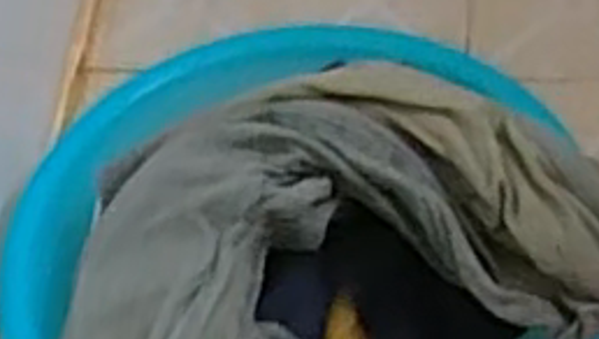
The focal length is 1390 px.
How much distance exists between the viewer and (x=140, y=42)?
109.7 cm

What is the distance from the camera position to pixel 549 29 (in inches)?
41.52

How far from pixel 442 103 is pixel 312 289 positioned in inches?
5.90

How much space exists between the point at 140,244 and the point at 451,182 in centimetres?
16.9

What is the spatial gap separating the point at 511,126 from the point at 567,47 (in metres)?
0.329

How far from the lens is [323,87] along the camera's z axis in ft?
2.489

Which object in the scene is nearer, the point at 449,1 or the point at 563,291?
the point at 563,291

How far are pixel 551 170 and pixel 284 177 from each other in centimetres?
14.1

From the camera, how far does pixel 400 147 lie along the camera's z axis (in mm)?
743

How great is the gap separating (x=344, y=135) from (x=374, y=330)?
14.4 centimetres

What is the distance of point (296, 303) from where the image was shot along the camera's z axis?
0.823 metres

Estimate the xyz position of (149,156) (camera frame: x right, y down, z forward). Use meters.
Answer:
(-0.083, -0.007, 0.769)

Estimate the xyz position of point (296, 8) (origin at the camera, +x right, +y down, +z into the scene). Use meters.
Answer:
(-0.003, -0.130, 1.116)

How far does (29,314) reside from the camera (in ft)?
2.608

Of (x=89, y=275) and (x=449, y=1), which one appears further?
(x=449, y=1)

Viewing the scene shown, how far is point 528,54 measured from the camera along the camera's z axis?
105.1 cm

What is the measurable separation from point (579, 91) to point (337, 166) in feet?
1.069

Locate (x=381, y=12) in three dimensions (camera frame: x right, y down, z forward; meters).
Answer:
(0.066, -0.125, 1.103)

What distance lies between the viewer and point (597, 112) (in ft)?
3.245

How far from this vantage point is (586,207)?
71.3 cm
